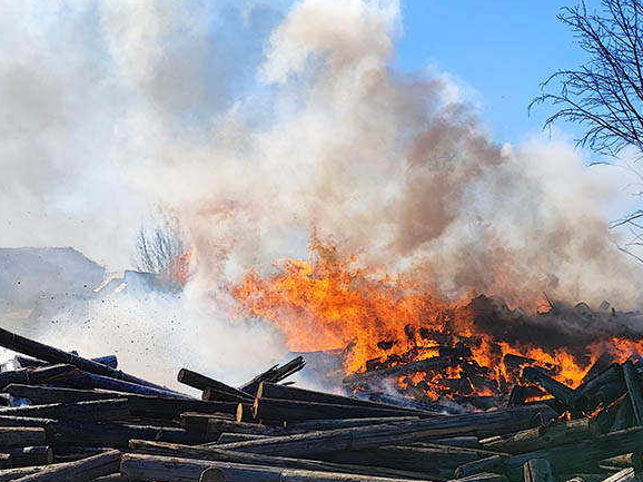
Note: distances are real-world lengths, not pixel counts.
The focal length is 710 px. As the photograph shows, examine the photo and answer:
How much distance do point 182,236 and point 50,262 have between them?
3041 cm

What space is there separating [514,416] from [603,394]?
1.61 meters

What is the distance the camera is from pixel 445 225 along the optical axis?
18.0 m

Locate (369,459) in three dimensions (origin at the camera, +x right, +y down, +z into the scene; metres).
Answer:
(0.49, 2.25, 7.26)

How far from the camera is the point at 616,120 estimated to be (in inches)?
737

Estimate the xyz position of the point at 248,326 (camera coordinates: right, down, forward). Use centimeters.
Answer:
(-188, 221, 1807)

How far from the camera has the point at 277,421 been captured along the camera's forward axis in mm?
8560

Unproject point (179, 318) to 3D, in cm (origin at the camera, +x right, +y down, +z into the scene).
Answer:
(-377, 208, 1861)

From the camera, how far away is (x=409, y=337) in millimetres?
15417

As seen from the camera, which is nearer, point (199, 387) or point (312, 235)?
point (199, 387)

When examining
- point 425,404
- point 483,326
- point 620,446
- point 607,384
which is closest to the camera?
point 620,446

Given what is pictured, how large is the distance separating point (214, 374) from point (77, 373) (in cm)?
729

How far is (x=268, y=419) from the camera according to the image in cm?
856

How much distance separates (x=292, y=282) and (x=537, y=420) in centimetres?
1036

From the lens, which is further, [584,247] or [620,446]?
[584,247]

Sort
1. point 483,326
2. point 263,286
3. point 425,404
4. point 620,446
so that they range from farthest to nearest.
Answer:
point 263,286 > point 483,326 > point 425,404 > point 620,446

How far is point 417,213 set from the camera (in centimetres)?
1836

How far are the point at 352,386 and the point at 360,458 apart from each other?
702 cm

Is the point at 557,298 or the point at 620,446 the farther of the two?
the point at 557,298

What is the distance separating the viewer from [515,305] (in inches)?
649

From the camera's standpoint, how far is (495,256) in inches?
690

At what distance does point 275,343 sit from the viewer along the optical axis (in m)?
17.6

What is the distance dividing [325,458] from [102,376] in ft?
13.6
